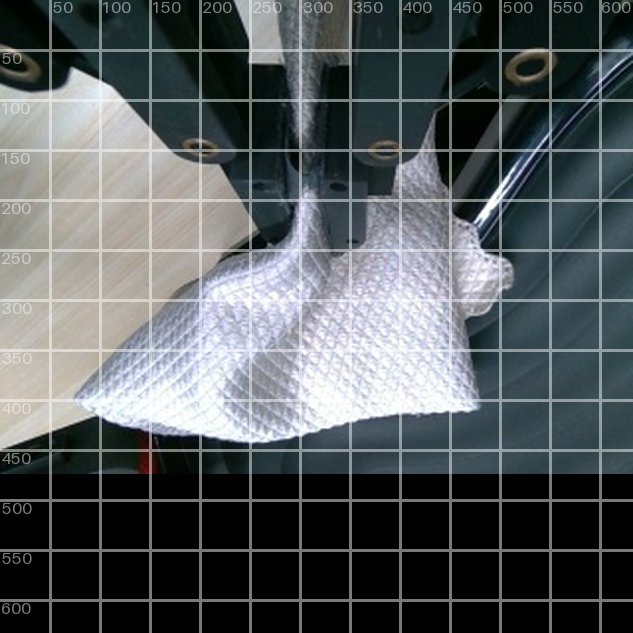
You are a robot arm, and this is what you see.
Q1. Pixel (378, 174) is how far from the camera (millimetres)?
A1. 87

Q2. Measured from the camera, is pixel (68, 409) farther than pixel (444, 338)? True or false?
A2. True

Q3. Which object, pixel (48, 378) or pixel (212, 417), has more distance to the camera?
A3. pixel (48, 378)

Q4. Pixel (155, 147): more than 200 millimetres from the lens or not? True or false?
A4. True

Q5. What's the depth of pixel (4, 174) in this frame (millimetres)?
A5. 275

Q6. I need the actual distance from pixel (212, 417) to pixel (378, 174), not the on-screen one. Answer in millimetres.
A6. 73

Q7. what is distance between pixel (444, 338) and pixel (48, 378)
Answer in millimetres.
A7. 356

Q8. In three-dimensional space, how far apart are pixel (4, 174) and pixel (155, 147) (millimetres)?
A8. 102

